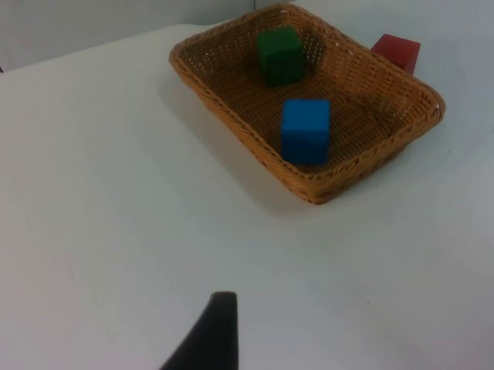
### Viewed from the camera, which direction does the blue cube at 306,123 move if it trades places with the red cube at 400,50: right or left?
right

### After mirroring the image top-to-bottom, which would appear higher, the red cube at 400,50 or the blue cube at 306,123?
the blue cube

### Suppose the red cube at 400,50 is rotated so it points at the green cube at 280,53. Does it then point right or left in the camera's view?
left

